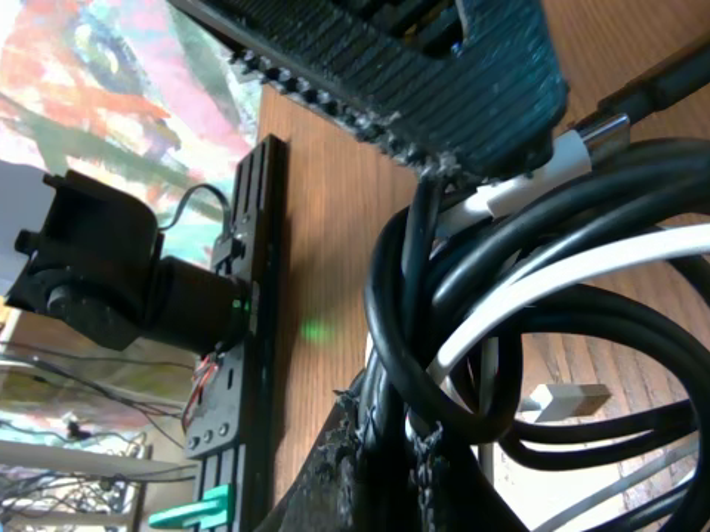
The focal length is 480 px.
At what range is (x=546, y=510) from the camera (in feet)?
0.597

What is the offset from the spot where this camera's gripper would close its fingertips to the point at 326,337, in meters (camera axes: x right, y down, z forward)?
(-0.023, 0.014, 0.232)

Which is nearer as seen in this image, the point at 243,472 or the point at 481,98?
the point at 481,98

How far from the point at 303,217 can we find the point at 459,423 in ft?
1.143

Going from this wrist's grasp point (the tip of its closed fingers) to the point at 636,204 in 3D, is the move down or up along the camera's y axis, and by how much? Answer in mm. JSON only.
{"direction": "up", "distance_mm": 43}

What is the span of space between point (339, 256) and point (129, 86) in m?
0.714

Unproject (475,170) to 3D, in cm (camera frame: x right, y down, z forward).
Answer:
(1.7, -1.3, 6.7)

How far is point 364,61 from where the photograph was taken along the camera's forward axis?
0.066 metres

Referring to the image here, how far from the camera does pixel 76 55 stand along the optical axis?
0.816 m

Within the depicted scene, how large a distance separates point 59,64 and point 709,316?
981mm

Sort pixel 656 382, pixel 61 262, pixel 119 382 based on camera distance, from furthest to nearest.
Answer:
pixel 119 382 > pixel 61 262 > pixel 656 382

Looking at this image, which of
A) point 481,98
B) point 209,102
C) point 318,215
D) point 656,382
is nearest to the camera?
point 481,98

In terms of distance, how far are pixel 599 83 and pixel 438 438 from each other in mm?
232

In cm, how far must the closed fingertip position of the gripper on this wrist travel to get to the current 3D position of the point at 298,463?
22.8

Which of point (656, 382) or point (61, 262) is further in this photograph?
point (61, 262)

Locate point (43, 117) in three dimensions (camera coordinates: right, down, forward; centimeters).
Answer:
(-57.7, -27.6, 91.1)

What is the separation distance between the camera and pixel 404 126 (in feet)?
0.219

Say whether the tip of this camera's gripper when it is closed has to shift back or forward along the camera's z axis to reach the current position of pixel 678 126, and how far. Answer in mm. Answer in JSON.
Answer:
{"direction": "forward", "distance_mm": 104}

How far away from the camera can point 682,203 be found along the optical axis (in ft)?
0.221

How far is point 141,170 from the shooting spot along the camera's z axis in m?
1.019

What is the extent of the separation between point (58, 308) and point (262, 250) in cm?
15.7

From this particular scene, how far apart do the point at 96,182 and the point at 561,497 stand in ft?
1.004

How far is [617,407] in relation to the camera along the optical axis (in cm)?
17.6

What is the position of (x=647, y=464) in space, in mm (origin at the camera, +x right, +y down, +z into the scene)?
(102, 69, 161)

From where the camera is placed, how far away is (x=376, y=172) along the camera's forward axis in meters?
0.356

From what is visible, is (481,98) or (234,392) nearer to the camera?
(481,98)

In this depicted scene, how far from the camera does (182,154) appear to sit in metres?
0.991
